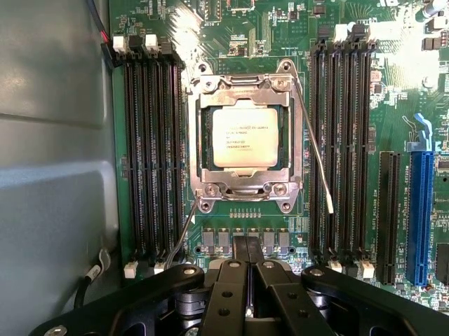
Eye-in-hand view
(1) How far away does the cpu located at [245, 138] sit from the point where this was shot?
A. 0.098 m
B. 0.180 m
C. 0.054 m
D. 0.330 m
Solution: B. 0.180 m
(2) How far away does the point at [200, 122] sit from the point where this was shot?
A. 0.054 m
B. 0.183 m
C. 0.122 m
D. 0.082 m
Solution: B. 0.183 m
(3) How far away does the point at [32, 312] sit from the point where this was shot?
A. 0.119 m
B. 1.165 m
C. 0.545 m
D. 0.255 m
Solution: A. 0.119 m
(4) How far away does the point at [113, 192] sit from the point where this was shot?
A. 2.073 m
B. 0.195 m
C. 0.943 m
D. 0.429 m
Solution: B. 0.195 m
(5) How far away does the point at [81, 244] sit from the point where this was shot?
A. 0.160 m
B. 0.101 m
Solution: A. 0.160 m
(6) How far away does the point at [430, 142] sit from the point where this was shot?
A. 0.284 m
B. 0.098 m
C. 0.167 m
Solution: C. 0.167 m
